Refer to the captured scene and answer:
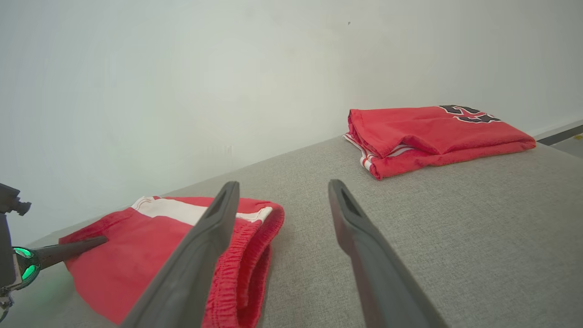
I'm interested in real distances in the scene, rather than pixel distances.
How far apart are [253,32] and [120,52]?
30.7 centimetres

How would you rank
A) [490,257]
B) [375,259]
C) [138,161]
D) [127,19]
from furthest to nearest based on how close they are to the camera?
[138,161]
[127,19]
[490,257]
[375,259]

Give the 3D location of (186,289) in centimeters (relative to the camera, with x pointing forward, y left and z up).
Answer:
(6.1, 2.9, -2.9)

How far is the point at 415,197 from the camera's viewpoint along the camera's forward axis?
0.248 metres

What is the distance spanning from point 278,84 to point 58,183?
671 millimetres

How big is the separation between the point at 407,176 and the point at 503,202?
0.096 meters

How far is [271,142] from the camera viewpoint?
2.076ft

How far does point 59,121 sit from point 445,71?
1.009 metres

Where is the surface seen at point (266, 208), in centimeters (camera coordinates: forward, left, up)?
(23.5, 2.6, -2.9)

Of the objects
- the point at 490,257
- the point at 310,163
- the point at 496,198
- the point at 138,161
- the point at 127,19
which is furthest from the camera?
the point at 138,161

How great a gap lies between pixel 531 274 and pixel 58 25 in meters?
0.858

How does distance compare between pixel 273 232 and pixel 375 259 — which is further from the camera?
pixel 273 232

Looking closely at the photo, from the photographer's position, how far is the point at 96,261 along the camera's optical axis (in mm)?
277

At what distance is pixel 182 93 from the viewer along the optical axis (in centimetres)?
55.1

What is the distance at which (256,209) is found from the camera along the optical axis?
242 mm

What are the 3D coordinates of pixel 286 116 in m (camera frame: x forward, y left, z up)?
(0.604, 0.015, 0.175)

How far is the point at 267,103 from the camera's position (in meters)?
0.584

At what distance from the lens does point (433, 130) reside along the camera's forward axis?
12.24 inches

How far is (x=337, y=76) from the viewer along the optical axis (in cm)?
57.3

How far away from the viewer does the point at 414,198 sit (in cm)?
24.7

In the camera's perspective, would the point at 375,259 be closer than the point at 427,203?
Yes

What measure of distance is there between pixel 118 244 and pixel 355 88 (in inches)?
23.52

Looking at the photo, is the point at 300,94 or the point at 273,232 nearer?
the point at 273,232
